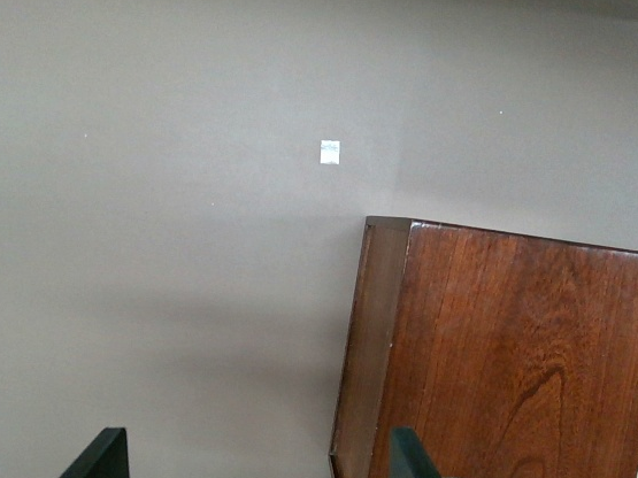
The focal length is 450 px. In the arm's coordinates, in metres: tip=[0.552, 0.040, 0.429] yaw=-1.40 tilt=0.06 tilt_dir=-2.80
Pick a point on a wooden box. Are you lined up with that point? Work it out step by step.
Wooden box: at (502, 345)
Where the gripper would land: (276, 268)
Gap right in the image ≈ 0.204 m
Gap up in the image ≈ -0.044 m
Image right, in the arm's axes = (cos(yaw), sin(yaw)) = (cos(-1.40), sin(-1.40)) = (0.170, -0.985)
Image up, in the arm's axes = (-sin(yaw), cos(yaw)) = (0.985, 0.170)
Move = gap right × image right + gap up × image up = 0.204 × (0.170, -0.985) + (-0.044) × (0.985, 0.170) = (-0.009, -0.208) m
New position = tip + move = (0.552, 0.040) + (-0.009, -0.208) = (0.543, -0.168) m
Distance to move = √((-0.009)² + (-0.208)²) = 0.208 m
Lined up (within 0.02 m)? 0.208 ≥ 0.02, so no
